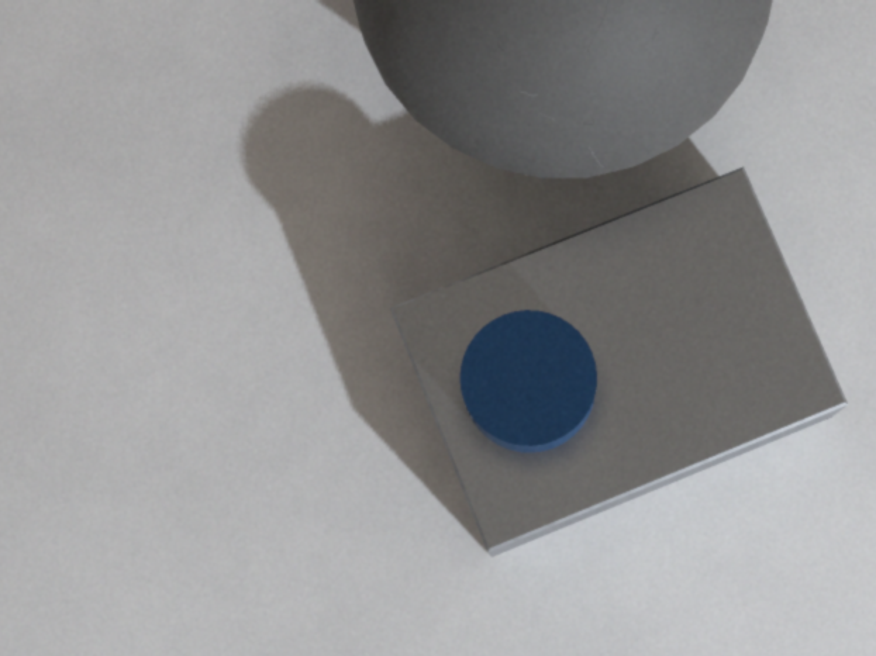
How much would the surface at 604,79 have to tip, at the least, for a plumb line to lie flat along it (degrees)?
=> 40
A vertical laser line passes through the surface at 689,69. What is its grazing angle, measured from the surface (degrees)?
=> 27
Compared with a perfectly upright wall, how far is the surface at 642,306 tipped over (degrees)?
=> 90
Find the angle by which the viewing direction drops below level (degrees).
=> 80
